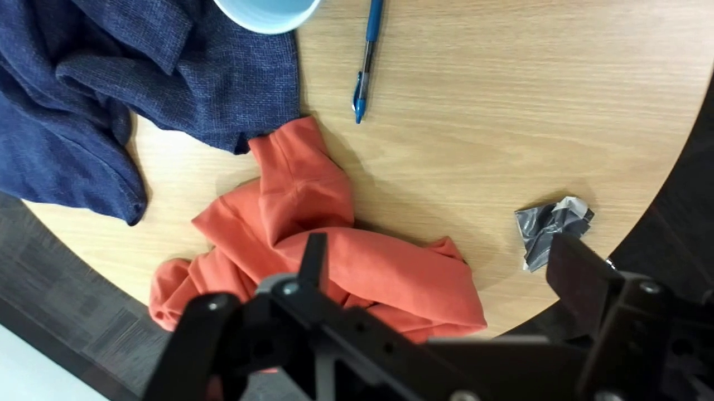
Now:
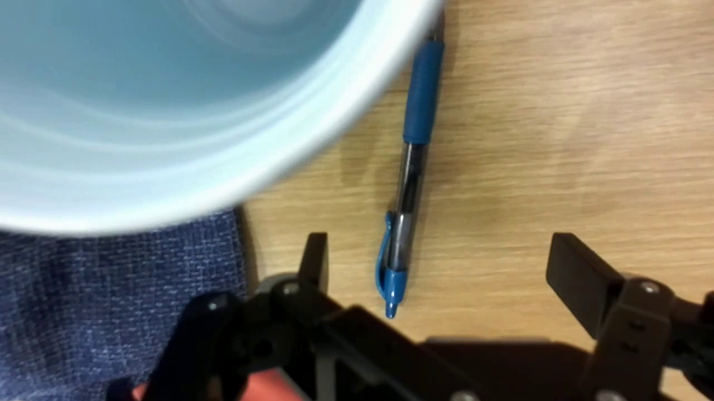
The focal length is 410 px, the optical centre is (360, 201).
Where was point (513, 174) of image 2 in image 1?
[414, 59]
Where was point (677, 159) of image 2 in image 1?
[485, 60]
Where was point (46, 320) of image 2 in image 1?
[222, 98]
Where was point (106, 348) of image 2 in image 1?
[242, 115]
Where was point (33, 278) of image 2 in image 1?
[220, 78]
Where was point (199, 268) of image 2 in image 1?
[281, 86]
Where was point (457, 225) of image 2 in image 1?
[390, 81]
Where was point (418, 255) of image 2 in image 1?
[373, 94]
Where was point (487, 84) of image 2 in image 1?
[402, 17]
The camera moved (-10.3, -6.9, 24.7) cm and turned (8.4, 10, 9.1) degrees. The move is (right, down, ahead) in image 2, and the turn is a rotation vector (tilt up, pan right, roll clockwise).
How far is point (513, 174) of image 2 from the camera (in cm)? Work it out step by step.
Same point in image 1: (414, 59)
Lens distortion: small
With the camera's turn undone = (414, 59) rotated by (-8.4, -10, -9.1) degrees = (324, 123)
Disparity in x = 324 - 513 = -189 px
Pixels from centre = 324 - 360 = -36 px
Depth = (focal length * move right - pixels from centre * move ahead) / disparity = (410 * (-10.3) - (-36) * 24.7) / (-189) = (-4223 - (-889.2)) / (-189) = -3333.8 / (-189) = 17.6 cm
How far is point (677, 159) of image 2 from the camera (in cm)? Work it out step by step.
Same point in image 1: (485, 60)
Lens distortion: small
With the camera's turn undone = (485, 60) rotated by (-8.4, -10, -9.1) degrees = (390, 117)
Disparity in x = 390 - 677 = -287 px
Pixels from centre = 390 - 360 = 30 px
Depth = (focal length * move right - pixels from centre * move ahead) / disparity = (410 * (-10.3) - 30 * 24.7) / (-287) = (-4223 - 741) / (-287) = -4964 / (-287) = 17.3 cm
